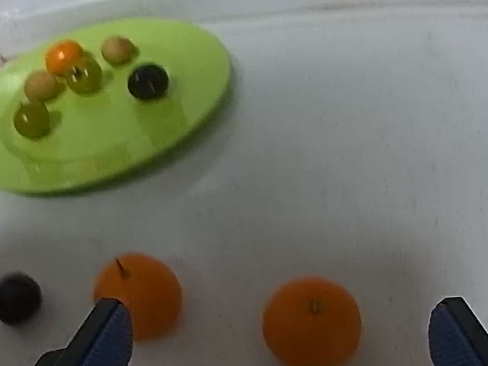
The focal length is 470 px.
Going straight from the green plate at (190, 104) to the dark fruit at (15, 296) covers 17.1 centimetres.
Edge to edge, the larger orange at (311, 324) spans 4.2 centimetres.
